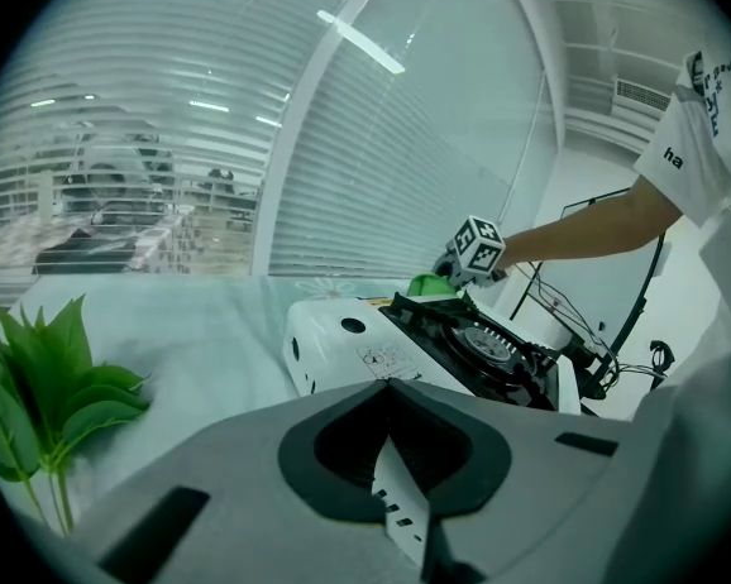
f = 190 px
The depth of the spot at pixel x=454, y=253 is 361mm.
The range offset of the spot at pixel x=227, y=133 beyond the spot at pixel x=478, y=373 is 62mm.
Straight-line distance, the spot at pixel x=526, y=178 to the spot at pixel x=478, y=373: 1486mm.
The spot at pixel x=272, y=121 lies at roughly 245mm from the camera.
Depth comparison of the spot at pixel x=267, y=157 and the spot at pixel x=247, y=348: the farther is the spot at pixel x=267, y=157.
